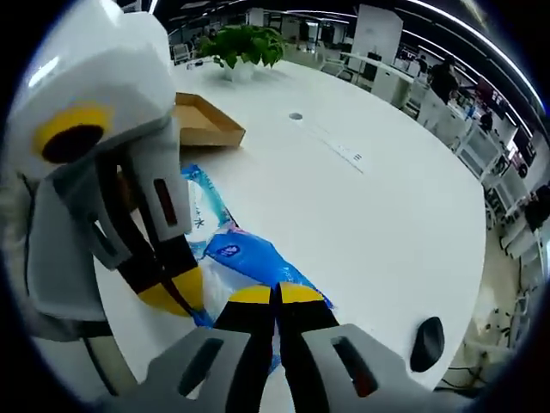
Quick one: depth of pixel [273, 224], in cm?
In camera coordinates, pixel [273, 224] has a depth of 27.4 cm.
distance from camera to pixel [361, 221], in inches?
Pixel [361, 221] sits 11.1 in from the camera.
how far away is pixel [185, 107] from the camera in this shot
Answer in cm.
The camera is separated from pixel [185, 107] by 43.0 cm.
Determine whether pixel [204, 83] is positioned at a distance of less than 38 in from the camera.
yes
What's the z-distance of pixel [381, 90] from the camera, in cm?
The depth of pixel [381, 90] is 214.1 cm.
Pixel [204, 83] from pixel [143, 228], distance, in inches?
The straight-line distance between pixel [204, 83] and pixel [143, 228] is 28.9 in.
